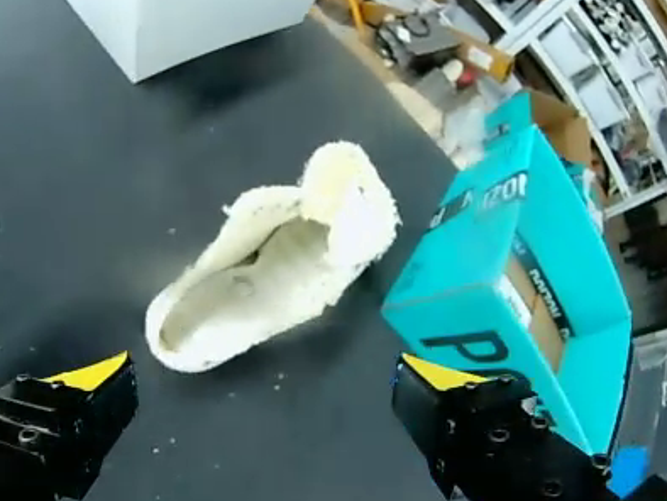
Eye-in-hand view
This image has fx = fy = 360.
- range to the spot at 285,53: 17 inches
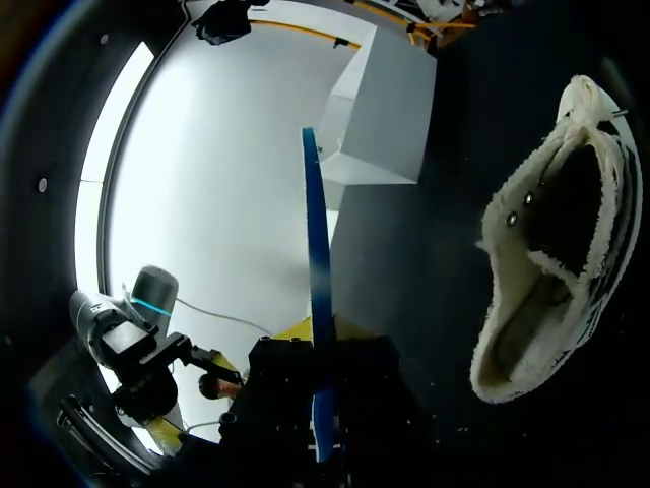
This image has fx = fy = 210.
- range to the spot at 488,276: 7 inches
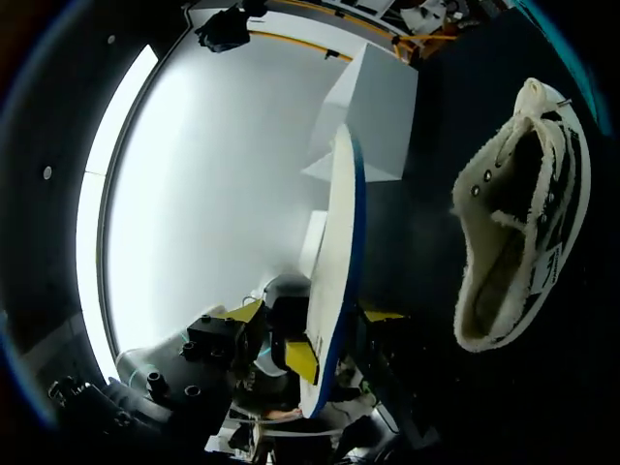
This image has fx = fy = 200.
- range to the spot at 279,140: 58 inches
